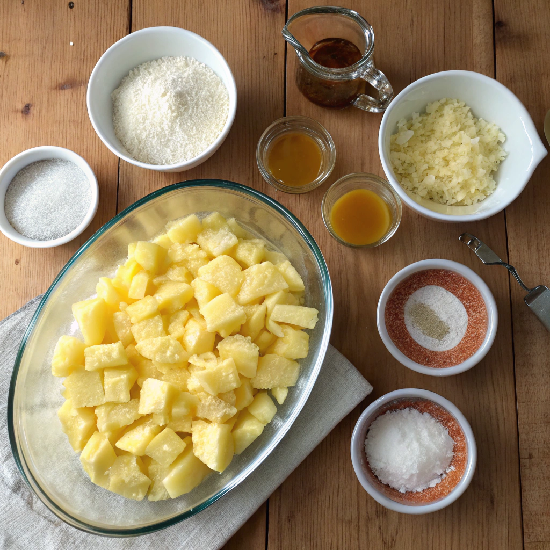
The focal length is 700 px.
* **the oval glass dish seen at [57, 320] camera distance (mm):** 511
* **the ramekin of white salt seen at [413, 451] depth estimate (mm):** 503
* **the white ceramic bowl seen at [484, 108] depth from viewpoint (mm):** 523
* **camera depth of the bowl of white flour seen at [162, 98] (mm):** 517
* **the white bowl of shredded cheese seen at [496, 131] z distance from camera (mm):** 519
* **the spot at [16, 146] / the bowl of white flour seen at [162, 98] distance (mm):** 131
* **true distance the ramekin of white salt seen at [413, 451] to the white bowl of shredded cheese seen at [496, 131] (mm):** 241
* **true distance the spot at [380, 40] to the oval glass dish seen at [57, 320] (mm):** 327
